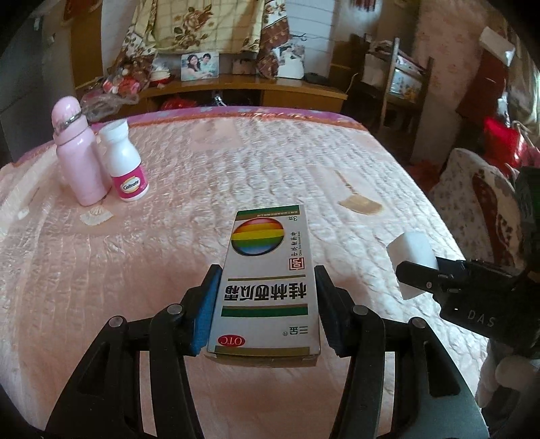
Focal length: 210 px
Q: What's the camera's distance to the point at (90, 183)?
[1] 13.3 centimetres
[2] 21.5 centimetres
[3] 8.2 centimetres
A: 2
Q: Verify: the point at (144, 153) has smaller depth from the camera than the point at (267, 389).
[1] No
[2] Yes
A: 1
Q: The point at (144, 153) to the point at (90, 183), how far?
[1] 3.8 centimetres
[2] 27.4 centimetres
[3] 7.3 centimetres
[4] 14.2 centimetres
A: 4
